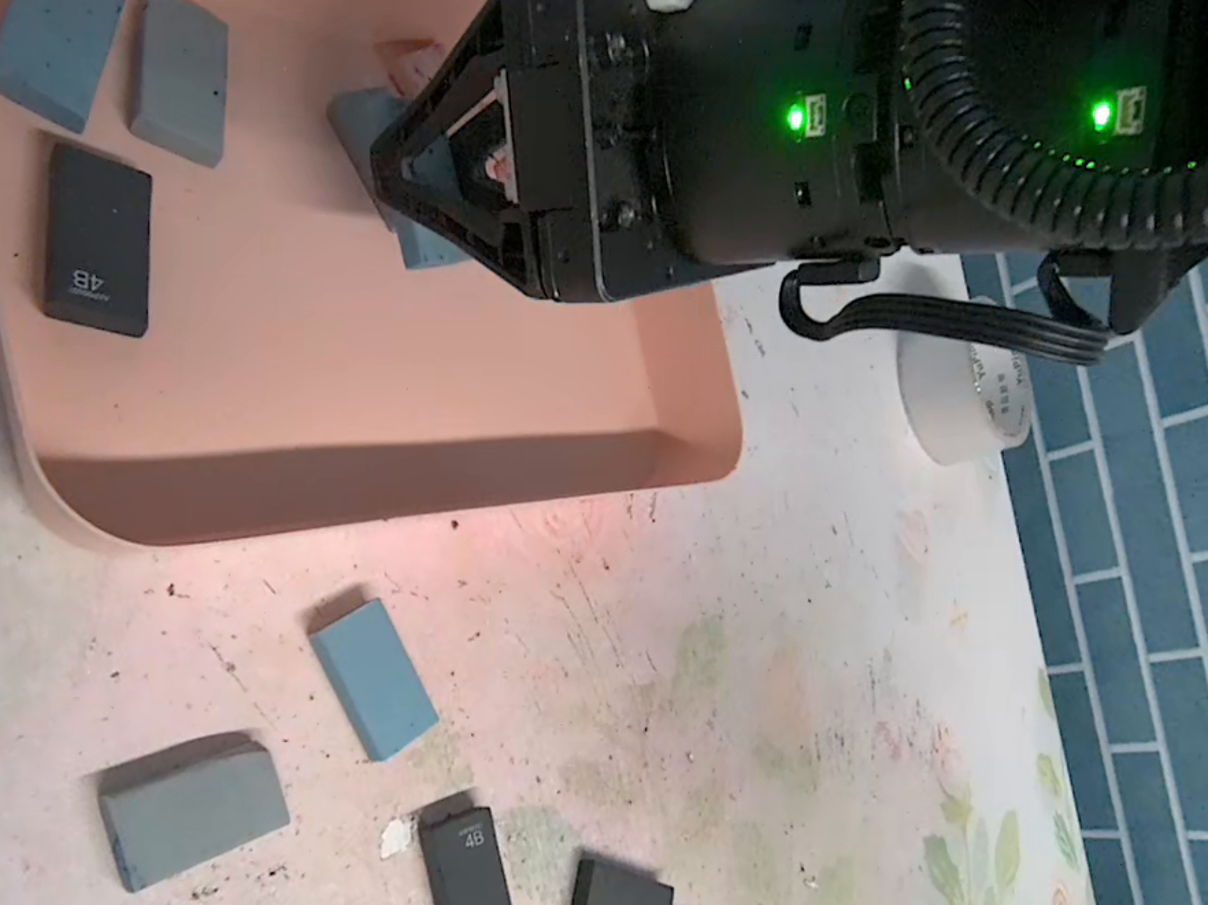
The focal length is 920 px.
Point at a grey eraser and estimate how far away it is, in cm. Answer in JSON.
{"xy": [184, 804], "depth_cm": 25.2}
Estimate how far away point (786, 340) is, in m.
0.509
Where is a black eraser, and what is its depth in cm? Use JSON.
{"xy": [102, 193], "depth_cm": 26.1}
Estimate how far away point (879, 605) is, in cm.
53.6
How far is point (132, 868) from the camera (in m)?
0.241
